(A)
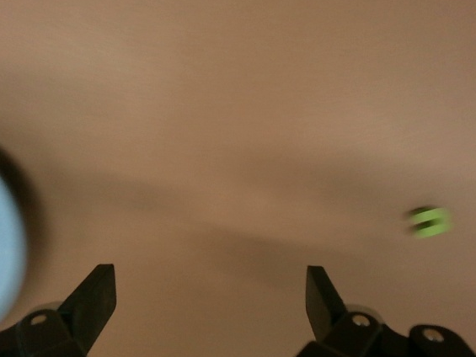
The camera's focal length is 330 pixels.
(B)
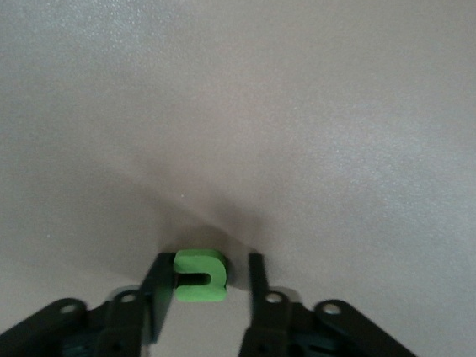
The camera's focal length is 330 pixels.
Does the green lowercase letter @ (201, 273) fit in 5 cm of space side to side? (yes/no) yes
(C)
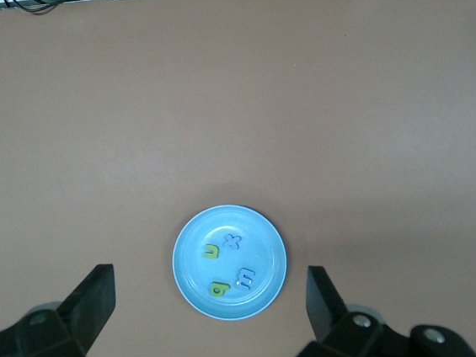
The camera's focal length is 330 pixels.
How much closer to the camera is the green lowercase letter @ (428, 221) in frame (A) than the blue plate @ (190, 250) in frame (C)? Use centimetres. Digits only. 30.5
